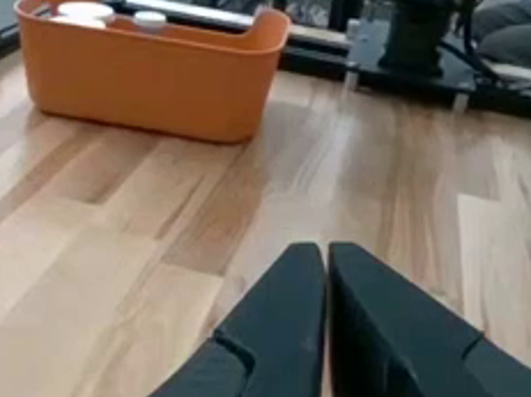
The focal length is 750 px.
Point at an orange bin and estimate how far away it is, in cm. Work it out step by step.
Pixel: (178, 79)
Edges: (22, 40), (270, 80)
Apparent span = √((270 − 22)² + (80 − 40)²) = 251 px
Physical span ≈ 18.0 cm
Distance = focal length × physical span / apparent span = 750 × 18.0 / 251 = 53.8 cm
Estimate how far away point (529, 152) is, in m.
0.633
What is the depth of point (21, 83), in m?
0.617
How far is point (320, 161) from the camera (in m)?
0.560
